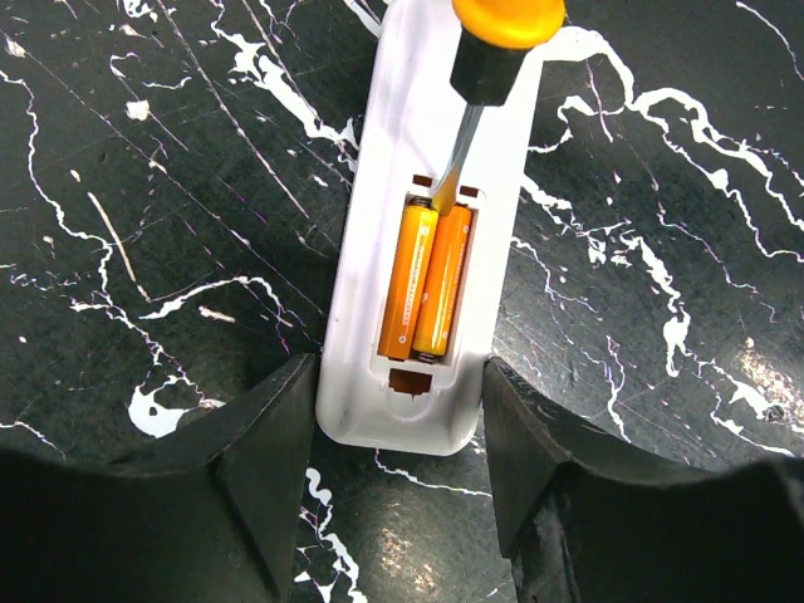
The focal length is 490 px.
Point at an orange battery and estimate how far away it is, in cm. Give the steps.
Pixel: (417, 231)
Edge pixels: (393, 358), (423, 199)
Size in the image = √((423 − 393)² + (358 − 199)²) = 162 px
Physical size ≈ 4.5 cm
Depth = focal length × physical size ÷ size in the image = 490 × 4.5 ÷ 162 = 13.6 cm
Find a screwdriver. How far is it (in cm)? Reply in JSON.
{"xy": [500, 28], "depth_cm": 8.0}
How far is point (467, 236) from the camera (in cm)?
14.1
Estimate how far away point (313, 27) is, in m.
0.15
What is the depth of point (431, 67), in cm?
13.5
